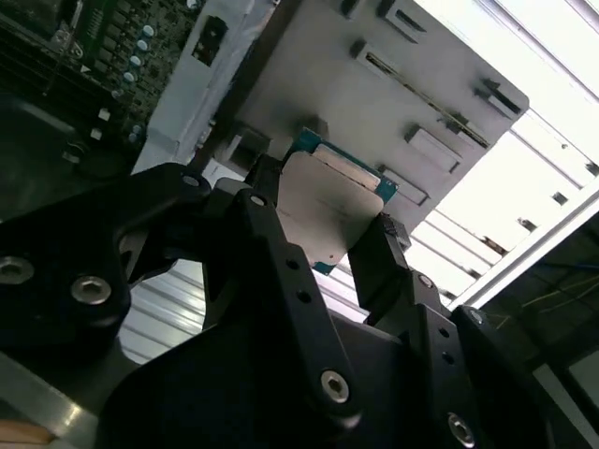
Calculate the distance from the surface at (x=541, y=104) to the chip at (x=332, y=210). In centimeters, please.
Estimated: 29.3 centimeters.

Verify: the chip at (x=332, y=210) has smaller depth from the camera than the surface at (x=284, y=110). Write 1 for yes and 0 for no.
1

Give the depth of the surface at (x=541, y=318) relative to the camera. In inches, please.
The depth is 57.6 inches.

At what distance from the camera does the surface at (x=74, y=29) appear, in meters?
The camera is 0.291 meters from the surface at (x=74, y=29).

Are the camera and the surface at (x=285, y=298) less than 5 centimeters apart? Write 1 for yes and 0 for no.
0

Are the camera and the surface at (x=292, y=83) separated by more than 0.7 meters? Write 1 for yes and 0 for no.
0

